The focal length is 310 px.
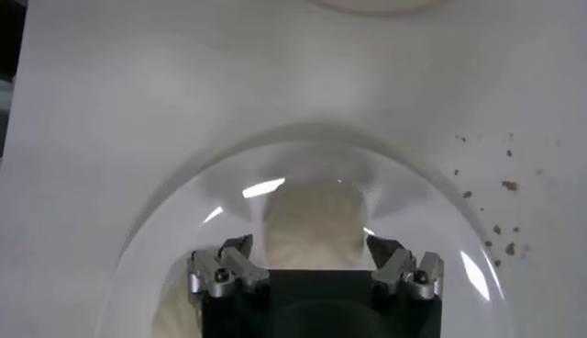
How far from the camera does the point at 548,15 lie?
0.970 ft

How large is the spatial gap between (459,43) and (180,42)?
0.262 m

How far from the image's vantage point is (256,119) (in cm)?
27.1

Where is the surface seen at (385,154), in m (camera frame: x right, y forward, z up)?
(0.079, 0.272, 0.016)

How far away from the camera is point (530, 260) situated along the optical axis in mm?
268

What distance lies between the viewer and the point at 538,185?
0.903ft

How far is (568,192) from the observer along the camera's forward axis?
0.904 feet

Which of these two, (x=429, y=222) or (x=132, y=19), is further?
(x=132, y=19)

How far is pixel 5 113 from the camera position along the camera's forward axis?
0.869ft

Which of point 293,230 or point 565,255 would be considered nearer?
point 293,230

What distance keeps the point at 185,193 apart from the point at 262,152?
69mm

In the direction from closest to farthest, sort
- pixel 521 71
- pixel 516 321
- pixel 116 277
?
pixel 116 277
pixel 516 321
pixel 521 71

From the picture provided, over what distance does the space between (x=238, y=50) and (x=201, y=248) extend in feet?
0.583

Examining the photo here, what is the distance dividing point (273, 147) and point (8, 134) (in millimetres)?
230

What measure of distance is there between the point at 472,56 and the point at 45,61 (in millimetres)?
392

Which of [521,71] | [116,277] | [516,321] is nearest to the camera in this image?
[116,277]

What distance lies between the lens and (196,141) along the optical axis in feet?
0.872

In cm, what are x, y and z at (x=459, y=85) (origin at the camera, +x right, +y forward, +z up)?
(15.2, 28.3, 8.1)

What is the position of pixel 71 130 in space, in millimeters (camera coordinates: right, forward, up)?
(-196, 262, 36)

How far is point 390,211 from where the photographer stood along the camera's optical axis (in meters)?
0.256

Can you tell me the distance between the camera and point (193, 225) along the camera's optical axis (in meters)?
0.245

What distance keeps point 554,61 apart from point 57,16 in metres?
0.466
